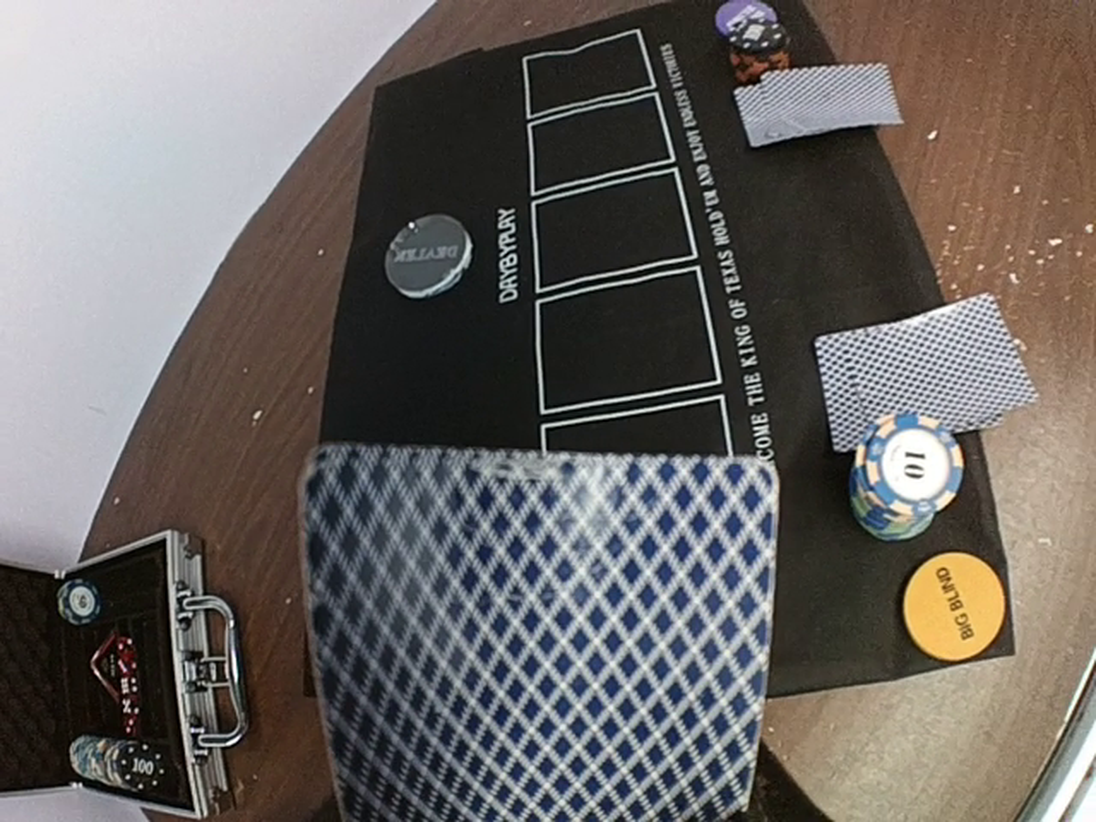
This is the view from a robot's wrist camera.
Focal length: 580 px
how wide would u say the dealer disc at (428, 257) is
59 millimetres.
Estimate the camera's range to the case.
337 millimetres.
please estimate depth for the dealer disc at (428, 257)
357 millimetres.
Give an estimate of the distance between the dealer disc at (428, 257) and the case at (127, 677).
403 millimetres.
